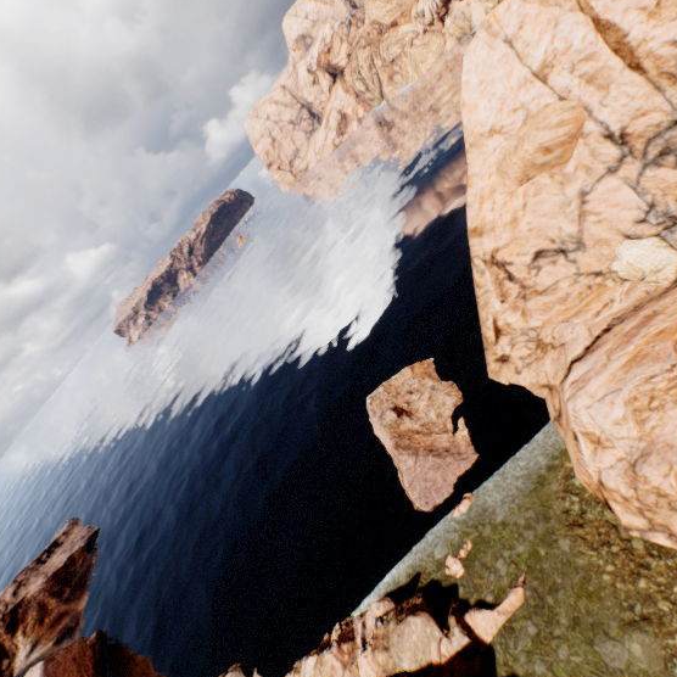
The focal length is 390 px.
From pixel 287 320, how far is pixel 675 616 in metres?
62.8

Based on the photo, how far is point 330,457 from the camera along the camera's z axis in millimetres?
41151

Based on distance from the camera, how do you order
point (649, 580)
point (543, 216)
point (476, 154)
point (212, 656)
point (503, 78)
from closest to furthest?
point (649, 580)
point (503, 78)
point (543, 216)
point (476, 154)
point (212, 656)

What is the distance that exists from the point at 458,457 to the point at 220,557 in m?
30.8

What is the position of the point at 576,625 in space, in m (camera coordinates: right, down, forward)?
(10.66, 12.74, 17.38)

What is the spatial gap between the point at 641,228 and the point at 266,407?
48.9 m

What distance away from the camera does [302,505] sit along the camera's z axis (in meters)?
40.0

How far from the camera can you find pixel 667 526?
16.2 m

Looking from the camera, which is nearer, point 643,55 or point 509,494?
point 643,55

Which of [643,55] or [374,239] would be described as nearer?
[643,55]

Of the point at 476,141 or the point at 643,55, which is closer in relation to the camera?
the point at 643,55

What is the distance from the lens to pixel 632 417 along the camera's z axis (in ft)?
56.7

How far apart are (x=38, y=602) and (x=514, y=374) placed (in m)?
85.4

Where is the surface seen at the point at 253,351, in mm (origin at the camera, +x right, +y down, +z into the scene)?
(-15910, 2231, 75267)

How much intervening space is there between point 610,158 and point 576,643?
81.1 feet

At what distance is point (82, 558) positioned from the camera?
240 ft

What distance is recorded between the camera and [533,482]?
78.9 feet

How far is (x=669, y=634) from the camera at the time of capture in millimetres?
14845

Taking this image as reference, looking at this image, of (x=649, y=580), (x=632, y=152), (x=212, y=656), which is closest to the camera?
(x=649, y=580)

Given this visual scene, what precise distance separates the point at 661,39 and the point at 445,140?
191 ft

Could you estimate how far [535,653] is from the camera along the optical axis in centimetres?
1795

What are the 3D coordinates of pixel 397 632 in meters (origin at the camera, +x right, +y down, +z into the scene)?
(3.38, 16.41, 22.32)

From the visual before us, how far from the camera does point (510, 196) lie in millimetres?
27908
